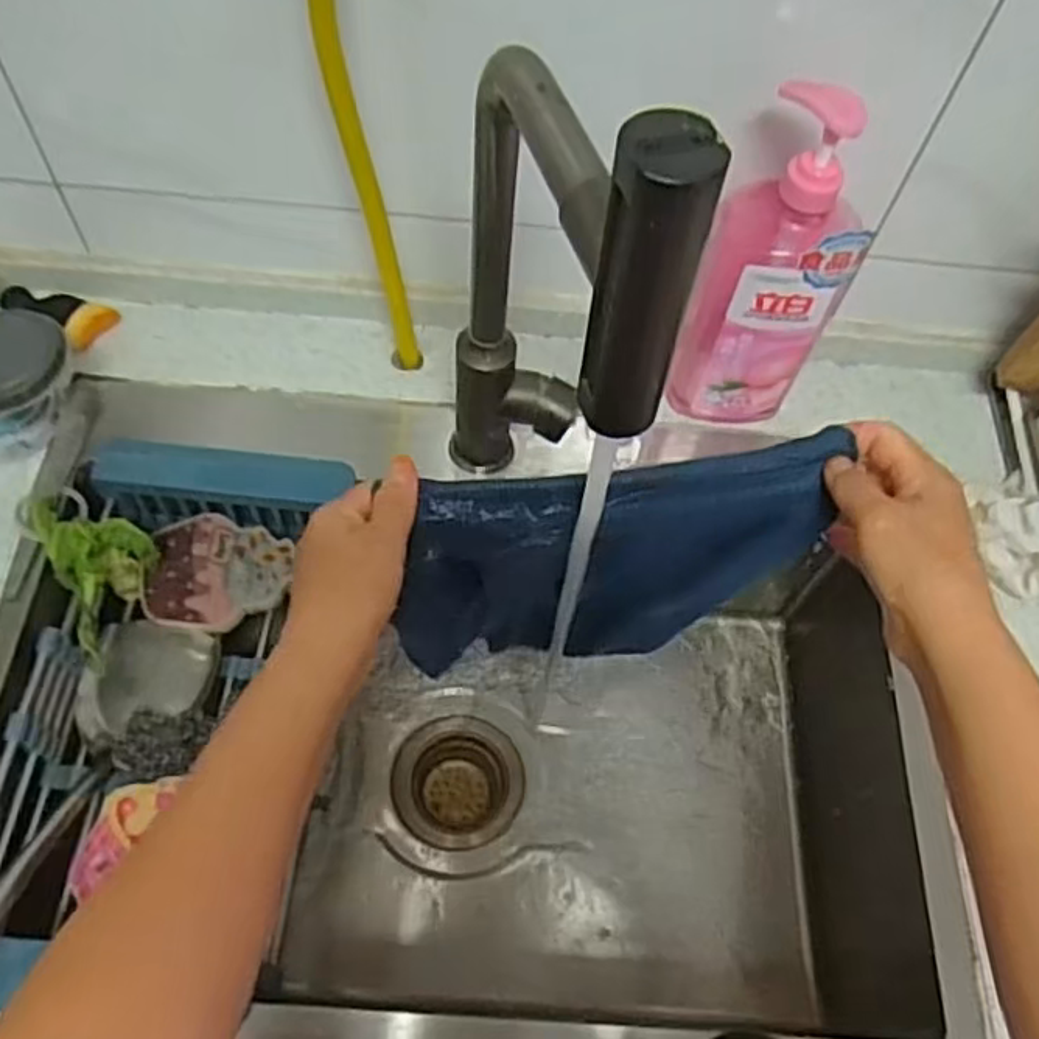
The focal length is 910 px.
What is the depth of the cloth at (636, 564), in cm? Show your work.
Edges: (402, 584), (829, 527)
True size ~ 25.6 cm
Size in the image = sqrt((829 - 402)**2 + (584 - 527)**2) = 431 px
Distance = focal length * true size / size in the image = 910 * 25.6 / 431 = 54.1 cm
